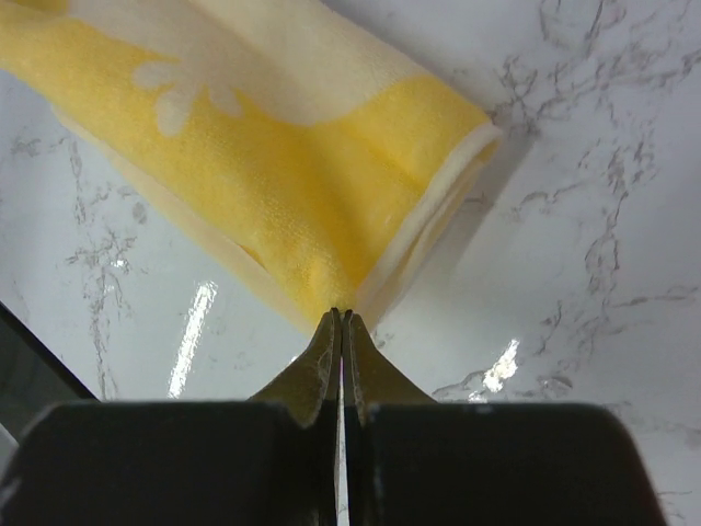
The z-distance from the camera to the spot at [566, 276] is 16 centimeters.
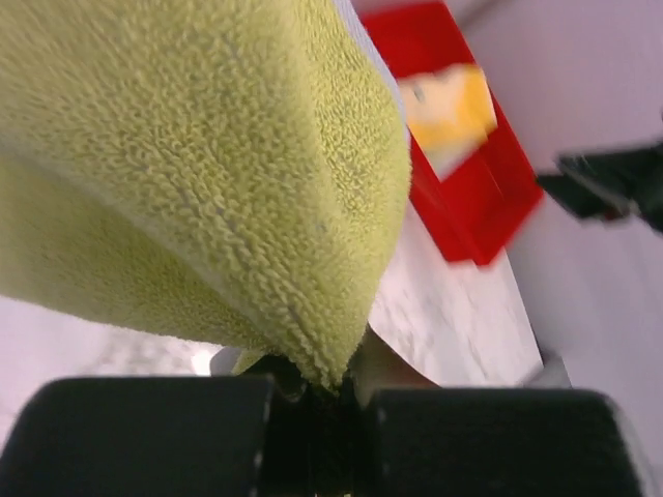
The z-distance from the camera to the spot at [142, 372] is 40 centimeters.
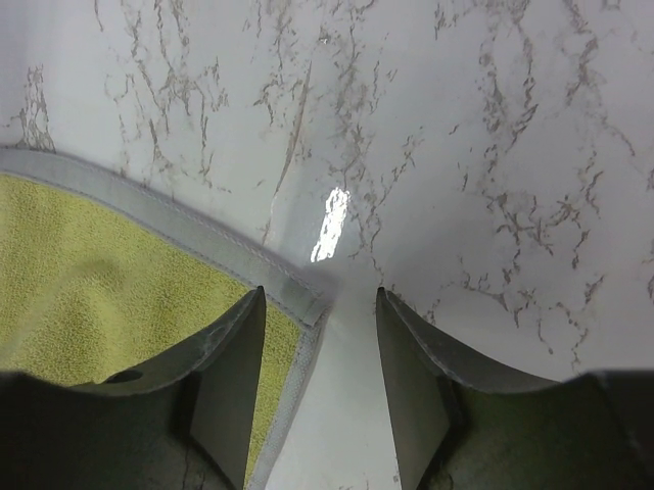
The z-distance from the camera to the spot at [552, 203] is 13 centimeters.
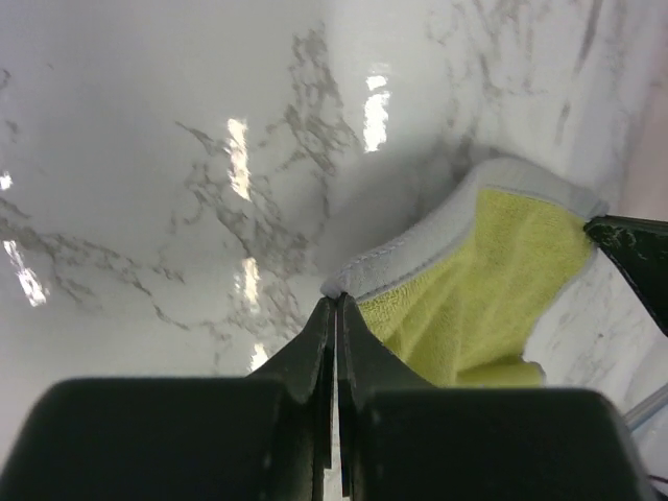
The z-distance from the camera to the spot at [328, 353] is 9 centimeters.
